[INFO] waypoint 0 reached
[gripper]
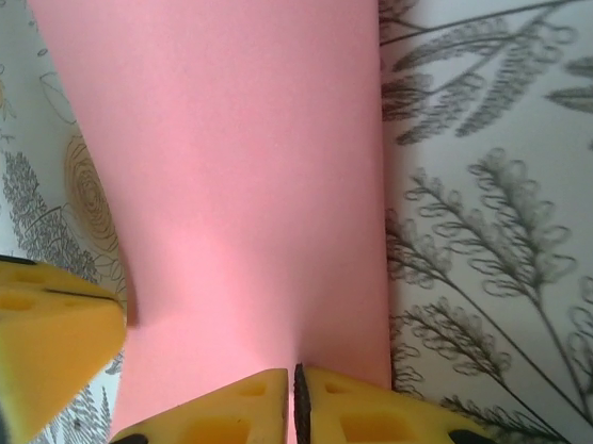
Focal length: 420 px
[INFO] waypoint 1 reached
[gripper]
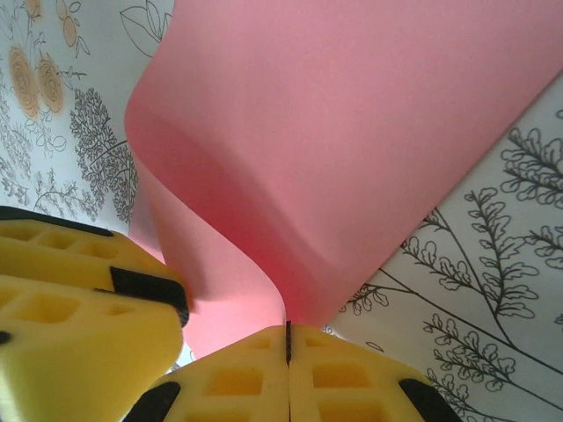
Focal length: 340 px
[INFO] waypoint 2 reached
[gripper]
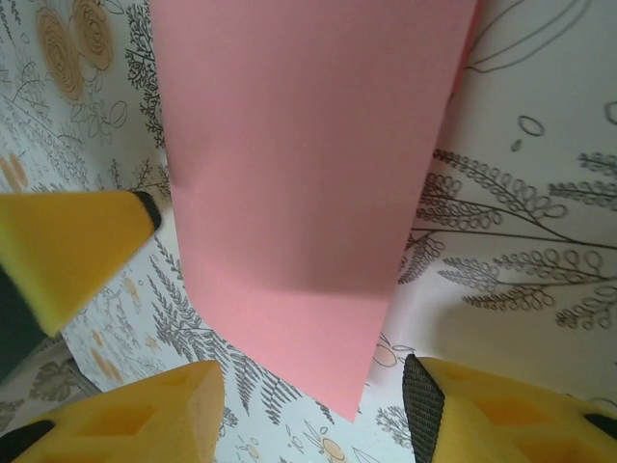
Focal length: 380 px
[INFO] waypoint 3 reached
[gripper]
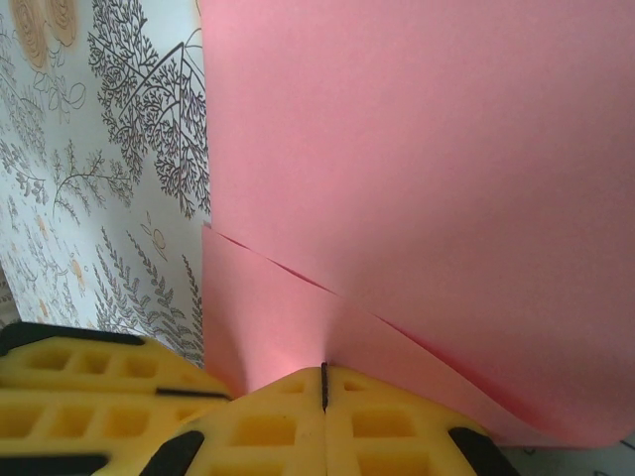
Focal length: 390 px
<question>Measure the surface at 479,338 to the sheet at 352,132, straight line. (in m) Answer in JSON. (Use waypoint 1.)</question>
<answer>{"answer_m": 0.052}</answer>
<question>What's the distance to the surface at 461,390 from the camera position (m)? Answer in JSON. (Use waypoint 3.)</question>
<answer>{"answer_m": 0.067}</answer>
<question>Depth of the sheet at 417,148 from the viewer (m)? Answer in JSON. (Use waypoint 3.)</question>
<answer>{"answer_m": 0.061}</answer>
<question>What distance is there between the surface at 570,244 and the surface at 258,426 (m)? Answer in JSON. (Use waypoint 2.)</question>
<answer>{"answer_m": 0.175}</answer>
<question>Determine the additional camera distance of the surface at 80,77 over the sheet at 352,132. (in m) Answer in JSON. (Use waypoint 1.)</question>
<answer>{"answer_m": 0.077}</answer>
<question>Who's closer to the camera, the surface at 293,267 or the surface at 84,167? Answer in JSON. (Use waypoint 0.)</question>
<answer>{"answer": "surface at 293,267"}</answer>
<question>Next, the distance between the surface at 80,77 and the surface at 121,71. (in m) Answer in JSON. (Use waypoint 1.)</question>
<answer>{"answer_m": 0.038}</answer>
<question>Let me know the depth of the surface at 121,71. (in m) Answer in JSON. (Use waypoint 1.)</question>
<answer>{"answer_m": 0.132}</answer>
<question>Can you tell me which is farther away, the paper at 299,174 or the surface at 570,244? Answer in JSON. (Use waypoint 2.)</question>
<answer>{"answer": "paper at 299,174"}</answer>
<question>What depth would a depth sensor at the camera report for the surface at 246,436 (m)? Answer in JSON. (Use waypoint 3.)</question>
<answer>{"answer_m": 0.069}</answer>
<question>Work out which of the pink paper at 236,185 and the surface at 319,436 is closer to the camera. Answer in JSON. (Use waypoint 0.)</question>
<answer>{"answer": "surface at 319,436"}</answer>
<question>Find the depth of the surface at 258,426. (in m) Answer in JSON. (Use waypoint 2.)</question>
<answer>{"answer_m": 0.192}</answer>
